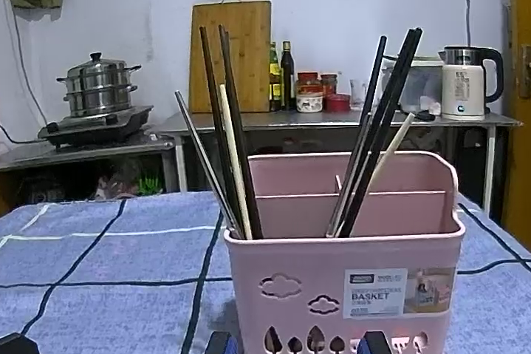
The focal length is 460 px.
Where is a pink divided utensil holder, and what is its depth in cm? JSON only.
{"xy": [311, 292], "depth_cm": 27.4}
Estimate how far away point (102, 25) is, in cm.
159.8
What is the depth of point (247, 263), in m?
0.267
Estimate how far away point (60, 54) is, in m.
1.621
